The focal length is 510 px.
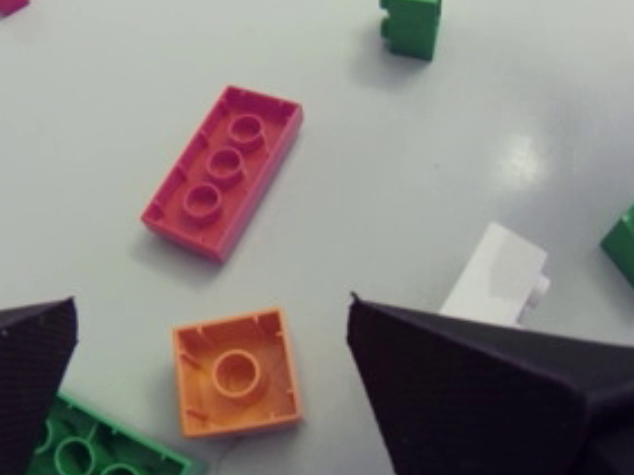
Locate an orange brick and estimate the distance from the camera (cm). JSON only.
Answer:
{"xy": [238, 373], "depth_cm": 13.9}

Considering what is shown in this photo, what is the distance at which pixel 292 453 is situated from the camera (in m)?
0.141

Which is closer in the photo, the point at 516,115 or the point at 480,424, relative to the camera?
the point at 480,424

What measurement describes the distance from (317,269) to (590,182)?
0.107m

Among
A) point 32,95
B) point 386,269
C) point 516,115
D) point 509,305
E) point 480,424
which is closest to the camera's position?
point 480,424

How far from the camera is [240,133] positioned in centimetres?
18.3

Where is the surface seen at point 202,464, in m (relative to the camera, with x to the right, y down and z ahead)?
(-0.030, 0.066, 0.134)

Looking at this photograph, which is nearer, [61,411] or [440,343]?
[440,343]

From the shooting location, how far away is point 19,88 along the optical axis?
0.715ft

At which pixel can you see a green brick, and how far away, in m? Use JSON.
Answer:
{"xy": [104, 471], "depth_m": 0.120}

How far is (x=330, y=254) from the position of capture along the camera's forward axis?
16.8 cm

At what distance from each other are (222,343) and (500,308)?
7.7cm

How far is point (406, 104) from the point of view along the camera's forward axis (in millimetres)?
192

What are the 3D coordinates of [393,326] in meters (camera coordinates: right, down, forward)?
(0.016, 0.018, 0.100)

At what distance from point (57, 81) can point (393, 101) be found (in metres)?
0.159

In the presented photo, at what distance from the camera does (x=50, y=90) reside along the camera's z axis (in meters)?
0.214

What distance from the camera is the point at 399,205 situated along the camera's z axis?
17.4 cm

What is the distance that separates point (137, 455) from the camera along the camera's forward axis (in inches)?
5.21

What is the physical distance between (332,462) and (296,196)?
0.090 m
